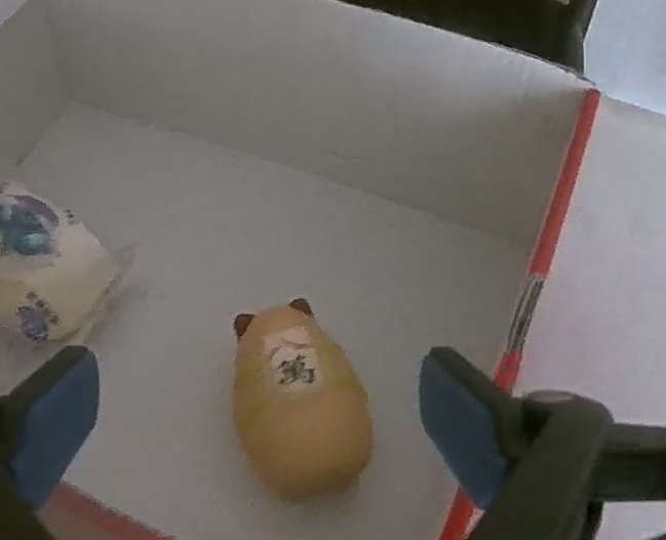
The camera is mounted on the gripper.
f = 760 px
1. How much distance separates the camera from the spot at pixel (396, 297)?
approx. 33.9cm
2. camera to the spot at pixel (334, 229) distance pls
approx. 36.1cm
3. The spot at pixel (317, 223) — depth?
approx. 36.4cm
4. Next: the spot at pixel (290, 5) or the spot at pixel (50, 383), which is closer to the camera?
the spot at pixel (50, 383)
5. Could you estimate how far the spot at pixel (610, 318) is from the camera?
approx. 31.8cm
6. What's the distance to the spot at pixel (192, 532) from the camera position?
approx. 28.7cm
